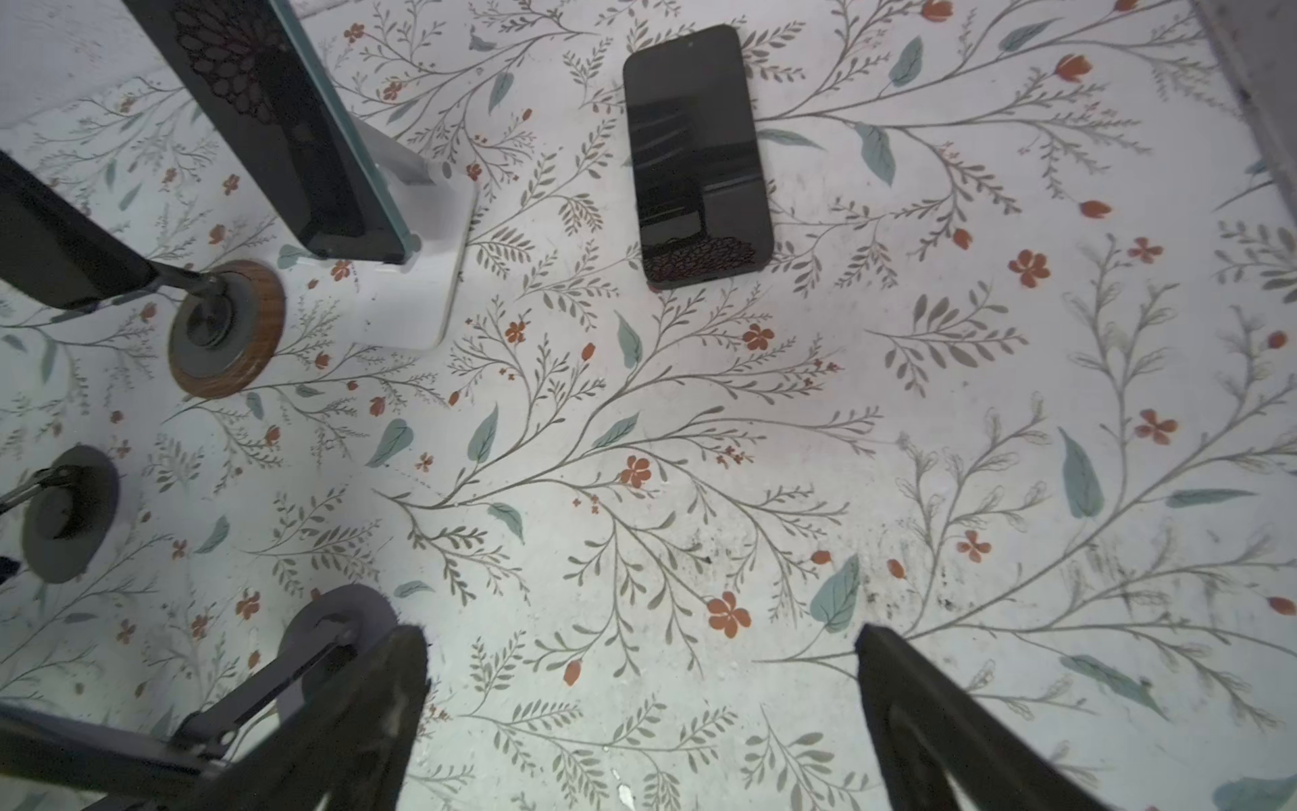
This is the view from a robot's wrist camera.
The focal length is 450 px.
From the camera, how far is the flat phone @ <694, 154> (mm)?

About 258 millimeters

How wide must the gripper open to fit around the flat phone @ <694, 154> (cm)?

About 7.2 centimeters

